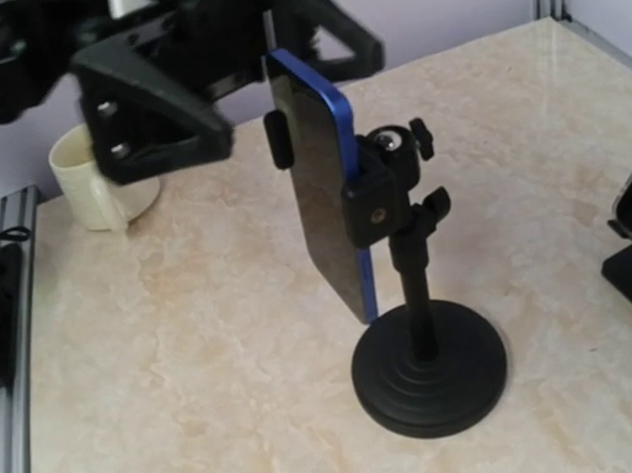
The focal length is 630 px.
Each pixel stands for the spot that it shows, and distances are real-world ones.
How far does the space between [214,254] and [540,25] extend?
523 millimetres

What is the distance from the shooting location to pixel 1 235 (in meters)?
0.69

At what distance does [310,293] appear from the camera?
1.741ft

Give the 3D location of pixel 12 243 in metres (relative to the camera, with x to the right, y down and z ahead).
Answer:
(-0.344, 0.008, 0.671)

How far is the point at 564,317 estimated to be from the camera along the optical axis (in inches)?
17.92

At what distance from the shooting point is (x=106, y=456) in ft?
1.49

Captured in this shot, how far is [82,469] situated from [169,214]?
0.949 feet

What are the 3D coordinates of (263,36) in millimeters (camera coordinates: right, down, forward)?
(-28, -109, 331)

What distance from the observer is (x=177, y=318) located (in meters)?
0.54

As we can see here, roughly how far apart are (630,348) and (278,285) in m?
0.29

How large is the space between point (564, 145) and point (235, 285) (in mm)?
348

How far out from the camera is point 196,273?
0.58 m

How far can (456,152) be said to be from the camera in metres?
0.62

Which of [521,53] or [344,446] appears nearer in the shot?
[344,446]

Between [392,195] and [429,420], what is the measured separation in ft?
0.62

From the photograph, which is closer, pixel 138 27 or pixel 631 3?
pixel 138 27

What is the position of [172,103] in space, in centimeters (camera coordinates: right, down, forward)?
(-5.6, -5.2, 24.0)

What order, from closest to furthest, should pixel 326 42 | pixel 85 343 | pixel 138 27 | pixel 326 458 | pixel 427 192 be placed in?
pixel 138 27 → pixel 326 458 → pixel 85 343 → pixel 427 192 → pixel 326 42

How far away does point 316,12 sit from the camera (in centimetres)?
30.1

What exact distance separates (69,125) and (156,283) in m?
0.29

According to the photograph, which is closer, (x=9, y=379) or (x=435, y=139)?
(x=9, y=379)

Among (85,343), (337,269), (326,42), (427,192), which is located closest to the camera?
(337,269)

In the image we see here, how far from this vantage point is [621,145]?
575 millimetres
